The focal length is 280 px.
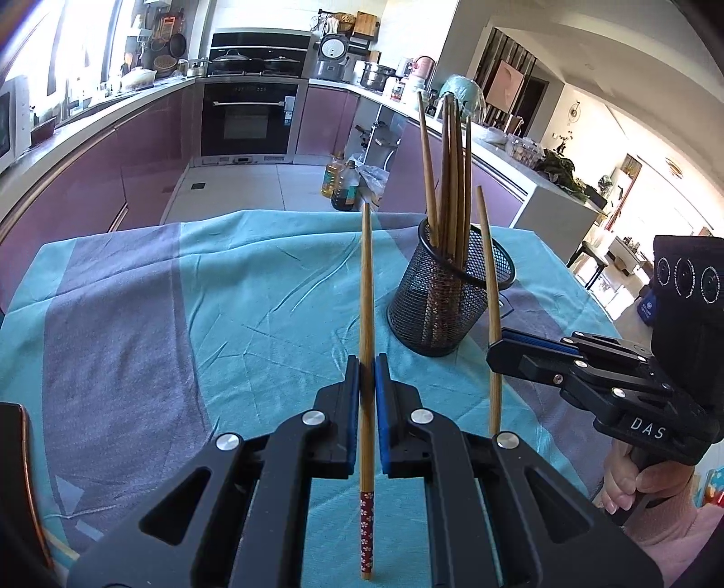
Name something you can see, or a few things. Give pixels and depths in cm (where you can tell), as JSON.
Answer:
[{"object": "cloth", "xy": [181, 316], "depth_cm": 19.7}, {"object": "wooden chopstick", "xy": [367, 281]}, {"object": "oven", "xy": [248, 117], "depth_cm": 171.5}, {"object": "black mesh cup", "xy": [448, 294]}]

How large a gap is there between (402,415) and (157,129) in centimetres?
159.8

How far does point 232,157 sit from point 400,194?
59.30 inches

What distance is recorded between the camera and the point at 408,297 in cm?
23.2

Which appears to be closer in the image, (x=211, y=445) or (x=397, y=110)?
(x=211, y=445)

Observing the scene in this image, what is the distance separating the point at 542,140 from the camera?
10.514 feet

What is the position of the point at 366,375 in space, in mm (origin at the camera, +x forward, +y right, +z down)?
(114, 1, 35)

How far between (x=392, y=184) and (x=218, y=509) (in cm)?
151.0

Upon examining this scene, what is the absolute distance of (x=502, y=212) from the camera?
2.521 feet

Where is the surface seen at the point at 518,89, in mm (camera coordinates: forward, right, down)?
(2530, 2036, -2681)

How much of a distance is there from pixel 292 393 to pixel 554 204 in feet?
3.01

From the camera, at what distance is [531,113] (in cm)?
298.8

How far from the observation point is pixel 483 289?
18.2cm

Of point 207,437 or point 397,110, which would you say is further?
point 397,110

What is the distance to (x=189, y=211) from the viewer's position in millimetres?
1423

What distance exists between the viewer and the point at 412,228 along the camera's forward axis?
386mm

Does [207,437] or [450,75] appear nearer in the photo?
[207,437]

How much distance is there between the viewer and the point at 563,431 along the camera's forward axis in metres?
0.21
